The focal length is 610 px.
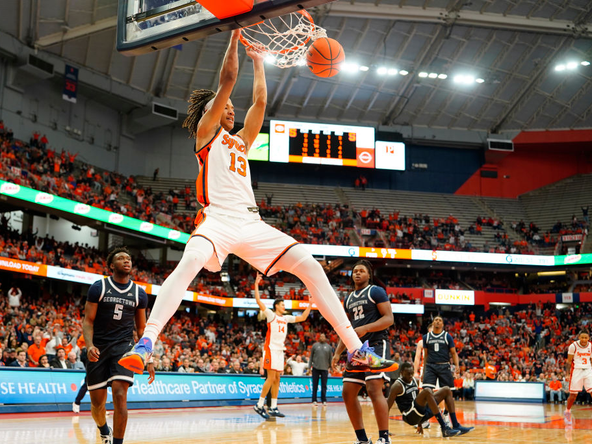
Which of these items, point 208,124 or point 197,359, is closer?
point 208,124

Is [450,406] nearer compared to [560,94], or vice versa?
[450,406]

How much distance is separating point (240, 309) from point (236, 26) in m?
29.8

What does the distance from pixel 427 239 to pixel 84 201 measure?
19853 mm

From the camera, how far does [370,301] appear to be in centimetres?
700

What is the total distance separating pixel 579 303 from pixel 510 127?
1211cm

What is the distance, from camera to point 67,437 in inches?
307

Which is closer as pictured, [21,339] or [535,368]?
[21,339]

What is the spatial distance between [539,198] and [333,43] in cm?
3860

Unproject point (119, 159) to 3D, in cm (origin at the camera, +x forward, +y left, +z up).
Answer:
(3482, 1001, 354)

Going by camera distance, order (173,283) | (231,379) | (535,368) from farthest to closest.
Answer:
(535,368) → (231,379) → (173,283)

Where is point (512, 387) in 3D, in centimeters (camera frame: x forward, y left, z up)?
(2509, -879, -673)

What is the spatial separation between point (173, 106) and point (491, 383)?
71.4ft

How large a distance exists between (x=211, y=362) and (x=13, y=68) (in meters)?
17.5

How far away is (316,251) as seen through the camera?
108ft

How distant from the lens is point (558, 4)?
30991 millimetres

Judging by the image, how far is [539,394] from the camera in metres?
24.5

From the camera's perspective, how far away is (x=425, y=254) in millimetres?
34685

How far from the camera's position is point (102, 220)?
26198 millimetres

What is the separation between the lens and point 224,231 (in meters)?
4.50

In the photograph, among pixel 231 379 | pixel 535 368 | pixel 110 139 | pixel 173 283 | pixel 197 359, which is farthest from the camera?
pixel 110 139

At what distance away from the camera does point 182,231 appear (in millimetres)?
31307

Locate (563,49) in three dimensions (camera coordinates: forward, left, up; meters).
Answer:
(33.68, -14.55, 9.42)
